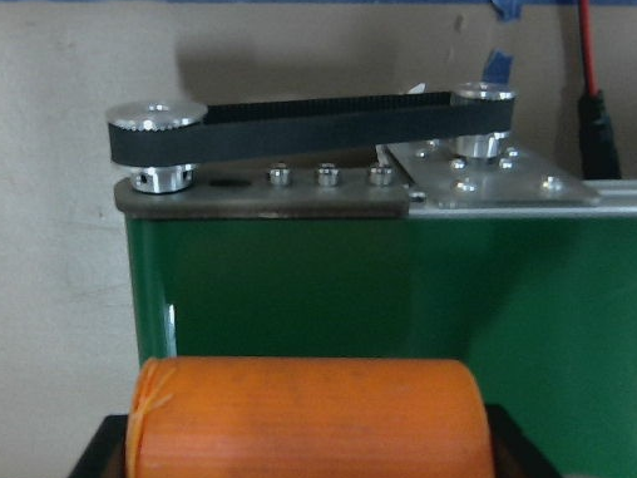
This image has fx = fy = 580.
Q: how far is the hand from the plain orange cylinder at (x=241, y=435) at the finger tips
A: approximately 29 mm
